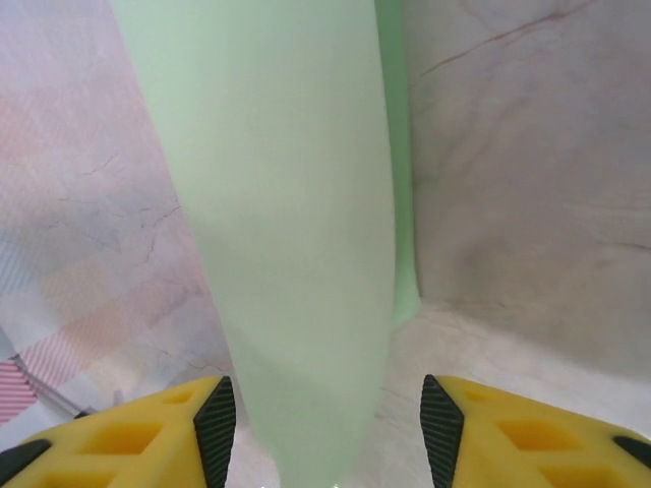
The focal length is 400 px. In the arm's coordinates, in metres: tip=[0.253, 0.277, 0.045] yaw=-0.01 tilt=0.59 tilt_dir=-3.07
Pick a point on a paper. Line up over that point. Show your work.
Paper: at (262, 90)
Going straight down, the gripper lands at: (394, 312)
Error right in the picture ≈ -0.044 m
Error up in the picture ≈ 0.061 m
Picture right, in the arm's axes = (cos(yaw), sin(yaw)) = (cos(-0.01), sin(-0.01)) = (1.000, -0.010)
Picture up, in the arm's axes = (-sin(yaw), cos(yaw)) = (0.010, 1.000)
Move = error right × picture right + error up × picture up = -0.044 × (1.000, -0.010) + 0.061 × (0.010, 1.000) = (-0.043, 0.061) m
Goal = tip + move = (0.253, 0.277) + (-0.043, 0.061) = (0.210, 0.338) m
Length of the move = √((-0.043)² + 0.061²) = 0.075 m
Lined up before moving (within 0.02 m)? 0.075 ≥ 0.02, so no
